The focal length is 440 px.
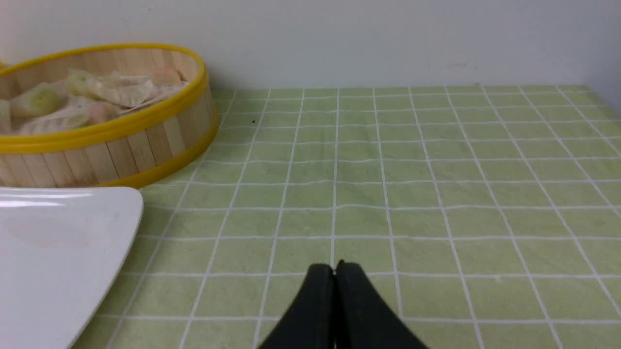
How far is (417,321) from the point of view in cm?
29.3

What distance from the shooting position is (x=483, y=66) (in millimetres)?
579

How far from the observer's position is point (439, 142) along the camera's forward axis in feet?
1.576

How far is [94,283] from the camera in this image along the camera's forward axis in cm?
32.5

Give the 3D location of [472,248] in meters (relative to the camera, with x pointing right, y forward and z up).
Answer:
(0.120, 0.346, -0.052)

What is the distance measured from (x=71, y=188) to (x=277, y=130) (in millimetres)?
223

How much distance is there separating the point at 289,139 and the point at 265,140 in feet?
0.090

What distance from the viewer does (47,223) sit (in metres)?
0.386

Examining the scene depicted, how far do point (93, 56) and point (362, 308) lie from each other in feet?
1.983

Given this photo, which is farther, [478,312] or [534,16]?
[534,16]

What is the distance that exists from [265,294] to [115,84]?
1.164 feet

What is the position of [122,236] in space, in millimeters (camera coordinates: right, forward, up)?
(-159, 355, -44)

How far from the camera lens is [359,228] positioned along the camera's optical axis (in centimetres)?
36.9

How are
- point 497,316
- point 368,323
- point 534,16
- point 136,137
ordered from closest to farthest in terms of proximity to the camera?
point 368,323 < point 497,316 < point 136,137 < point 534,16

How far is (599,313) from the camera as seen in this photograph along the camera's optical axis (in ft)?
0.959

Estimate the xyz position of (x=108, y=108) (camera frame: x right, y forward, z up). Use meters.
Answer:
(-0.242, 0.506, 0.085)

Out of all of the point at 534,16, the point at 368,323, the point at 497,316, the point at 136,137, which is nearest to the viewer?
the point at 368,323

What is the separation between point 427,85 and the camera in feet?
1.968

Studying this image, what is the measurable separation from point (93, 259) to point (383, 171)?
267 millimetres

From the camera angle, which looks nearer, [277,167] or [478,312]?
[478,312]

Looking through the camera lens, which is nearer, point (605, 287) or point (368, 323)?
point (368, 323)

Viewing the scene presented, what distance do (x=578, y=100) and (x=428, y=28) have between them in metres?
0.206

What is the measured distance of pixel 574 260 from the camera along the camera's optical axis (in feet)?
1.088
